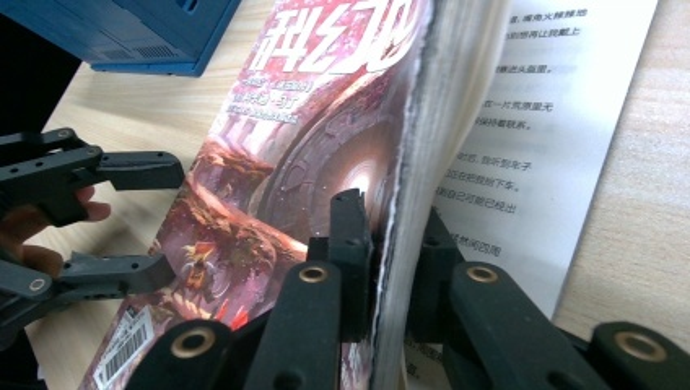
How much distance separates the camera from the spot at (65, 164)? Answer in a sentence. From the viewpoint of this photo, the spot at (65, 164) is 17.7 cm away.
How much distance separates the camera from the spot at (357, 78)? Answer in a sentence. From the viewpoint of this photo, the spot at (357, 78) is 15.4 cm away.
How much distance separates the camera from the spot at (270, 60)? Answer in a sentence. From the viewpoint of this photo, the spot at (270, 60) is 20.5 cm away.
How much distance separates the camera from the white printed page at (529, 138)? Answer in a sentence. From the viewpoint of this photo, the white printed page at (529, 138) is 11.1 cm away.
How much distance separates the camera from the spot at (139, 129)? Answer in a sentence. From the viewpoint of this photo, the spot at (139, 129) is 27.2 cm away.
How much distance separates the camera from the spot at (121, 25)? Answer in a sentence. From the viewpoint of this photo, the spot at (121, 25) is 23.6 cm away.
